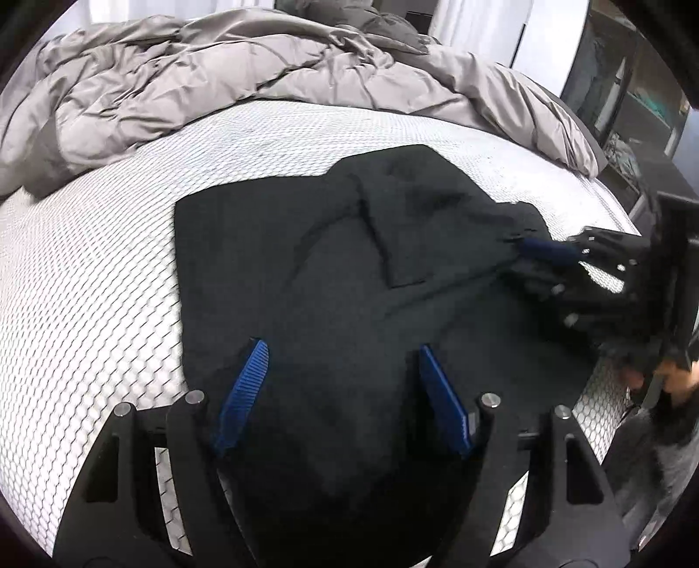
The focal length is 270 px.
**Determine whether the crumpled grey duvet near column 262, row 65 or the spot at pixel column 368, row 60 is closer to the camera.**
Should be the crumpled grey duvet near column 262, row 65.

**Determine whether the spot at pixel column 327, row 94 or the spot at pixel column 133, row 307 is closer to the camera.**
Should be the spot at pixel column 133, row 307.

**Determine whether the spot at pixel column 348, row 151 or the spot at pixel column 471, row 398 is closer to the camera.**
Should be the spot at pixel column 471, row 398.

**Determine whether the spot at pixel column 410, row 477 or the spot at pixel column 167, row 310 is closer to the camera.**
Should be the spot at pixel column 410, row 477.

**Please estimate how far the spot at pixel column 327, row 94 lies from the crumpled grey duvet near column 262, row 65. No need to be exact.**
It comes to 156 mm.

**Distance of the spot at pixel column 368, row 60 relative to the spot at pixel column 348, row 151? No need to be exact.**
Around 374 mm.

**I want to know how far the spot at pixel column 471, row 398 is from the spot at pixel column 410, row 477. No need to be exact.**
The distance is about 48 mm.

